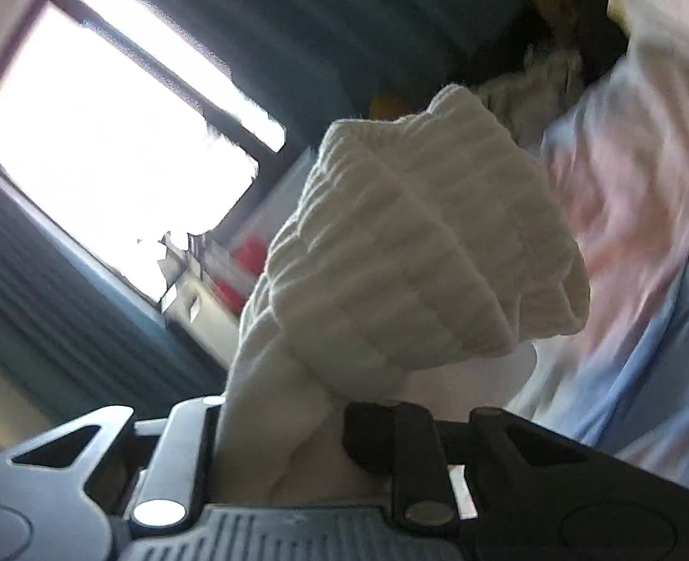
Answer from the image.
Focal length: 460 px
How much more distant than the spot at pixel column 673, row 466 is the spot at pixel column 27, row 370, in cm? 155.0 cm
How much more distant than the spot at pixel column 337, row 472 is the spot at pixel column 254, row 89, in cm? 130.6 cm
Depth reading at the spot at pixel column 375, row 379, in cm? 9.3 cm
